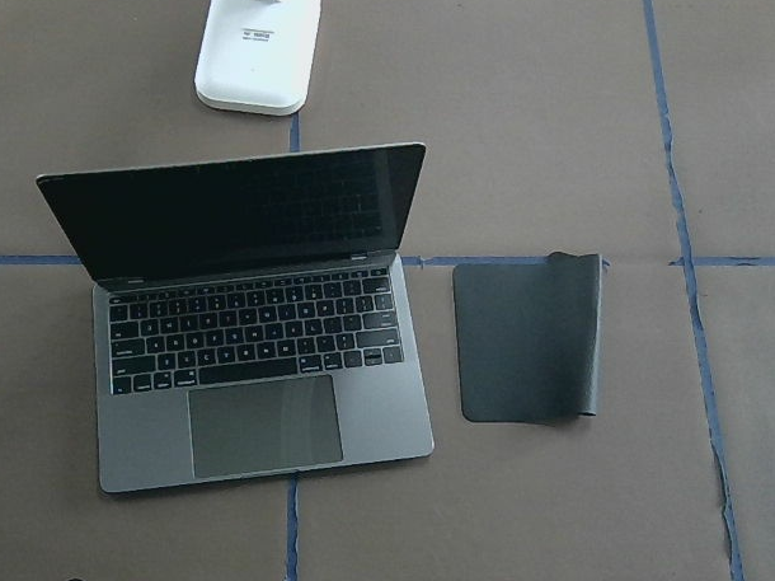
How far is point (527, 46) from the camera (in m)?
0.99
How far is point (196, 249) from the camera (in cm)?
88.8
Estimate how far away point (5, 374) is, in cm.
85.5
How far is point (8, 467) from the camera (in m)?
0.82
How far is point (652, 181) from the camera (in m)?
0.94
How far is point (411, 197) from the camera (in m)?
0.91
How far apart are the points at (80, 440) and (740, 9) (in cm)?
87.4
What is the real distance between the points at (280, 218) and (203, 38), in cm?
24.5
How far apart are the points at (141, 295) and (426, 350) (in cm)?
28.2
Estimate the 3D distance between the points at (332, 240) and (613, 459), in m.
0.34
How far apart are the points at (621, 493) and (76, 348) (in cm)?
53.3
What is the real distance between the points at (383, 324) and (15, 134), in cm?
44.3
